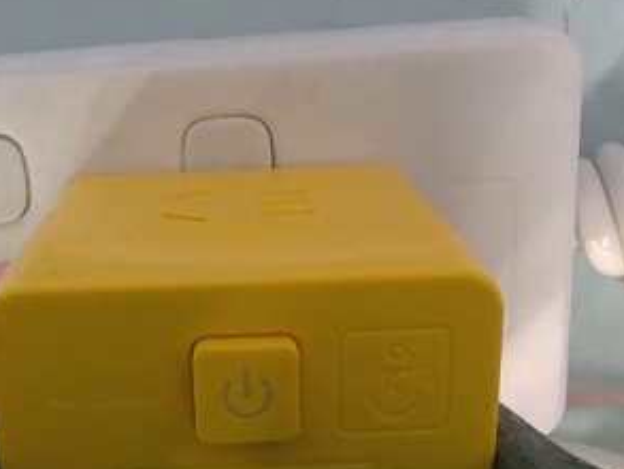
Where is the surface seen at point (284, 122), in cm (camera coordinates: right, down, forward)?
(-0.5, -1.8, 15.3)

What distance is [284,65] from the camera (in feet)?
0.493

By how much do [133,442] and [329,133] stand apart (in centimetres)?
7.0

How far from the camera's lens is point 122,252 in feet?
0.359

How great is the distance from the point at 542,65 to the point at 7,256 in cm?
9.5

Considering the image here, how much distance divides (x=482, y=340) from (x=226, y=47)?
72mm

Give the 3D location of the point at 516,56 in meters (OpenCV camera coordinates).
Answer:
(0.033, -0.029, 0.153)

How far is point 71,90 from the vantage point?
5.81 inches

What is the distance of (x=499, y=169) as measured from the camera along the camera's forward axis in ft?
0.520

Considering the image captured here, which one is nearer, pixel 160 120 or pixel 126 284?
pixel 126 284

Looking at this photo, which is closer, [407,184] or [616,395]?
[407,184]

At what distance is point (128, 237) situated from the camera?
0.378 ft

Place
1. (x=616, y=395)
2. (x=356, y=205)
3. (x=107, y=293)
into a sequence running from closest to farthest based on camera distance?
(x=107, y=293), (x=356, y=205), (x=616, y=395)

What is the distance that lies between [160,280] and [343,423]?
0.026 meters

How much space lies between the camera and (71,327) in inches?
3.83

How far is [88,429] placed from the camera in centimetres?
10.0

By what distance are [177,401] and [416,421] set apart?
0.088 feet

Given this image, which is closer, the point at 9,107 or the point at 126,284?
the point at 126,284

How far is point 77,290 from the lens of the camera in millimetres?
97

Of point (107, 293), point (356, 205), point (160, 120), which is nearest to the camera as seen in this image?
point (107, 293)

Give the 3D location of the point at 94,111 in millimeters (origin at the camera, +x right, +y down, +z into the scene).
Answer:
(-36, -20, 149)

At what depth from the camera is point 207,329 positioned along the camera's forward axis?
0.323 ft

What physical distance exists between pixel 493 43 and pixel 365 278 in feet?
0.224
